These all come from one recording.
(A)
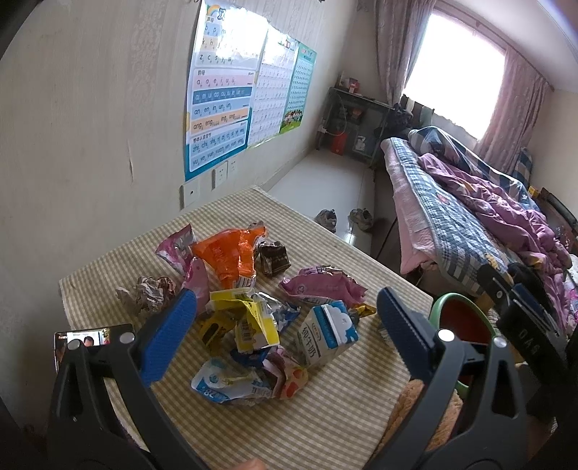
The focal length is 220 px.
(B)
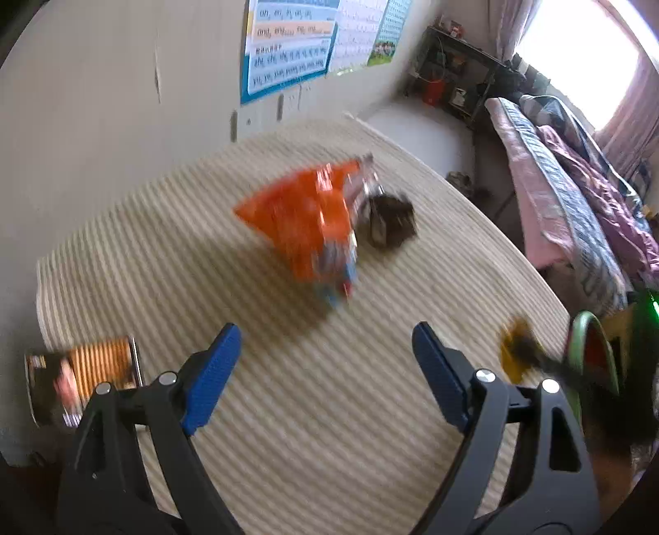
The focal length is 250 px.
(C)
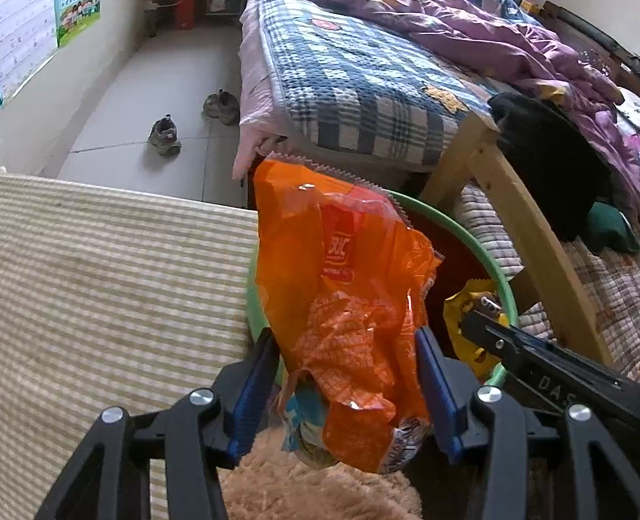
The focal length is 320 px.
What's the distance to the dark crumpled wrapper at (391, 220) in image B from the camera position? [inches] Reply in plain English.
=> Approximately 9.5in.
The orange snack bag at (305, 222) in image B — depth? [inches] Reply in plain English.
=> The camera is 7.4in from the orange snack bag at (305, 222) in image B.
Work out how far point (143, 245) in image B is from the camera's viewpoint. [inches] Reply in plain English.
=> Estimated at 7.9in.
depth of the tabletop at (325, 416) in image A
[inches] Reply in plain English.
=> The tabletop at (325, 416) in image A sits about 8.3in away.
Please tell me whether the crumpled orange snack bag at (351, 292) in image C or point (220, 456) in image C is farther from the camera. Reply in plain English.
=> the crumpled orange snack bag at (351, 292) in image C
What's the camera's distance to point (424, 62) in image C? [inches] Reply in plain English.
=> I'd say 23.6in.
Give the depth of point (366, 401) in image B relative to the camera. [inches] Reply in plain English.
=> Its depth is about 6.8in.
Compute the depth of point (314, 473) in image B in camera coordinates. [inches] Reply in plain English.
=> I'd say 5.3in.
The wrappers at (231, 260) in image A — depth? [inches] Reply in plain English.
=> The wrappers at (231, 260) in image A sits about 12.3in away.
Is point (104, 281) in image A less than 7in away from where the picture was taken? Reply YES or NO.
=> NO
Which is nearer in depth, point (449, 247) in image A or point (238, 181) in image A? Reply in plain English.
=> Point (449, 247) in image A is the nearer one.
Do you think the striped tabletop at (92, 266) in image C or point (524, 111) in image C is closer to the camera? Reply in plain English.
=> Pretty sure it's the striped tabletop at (92, 266) in image C.
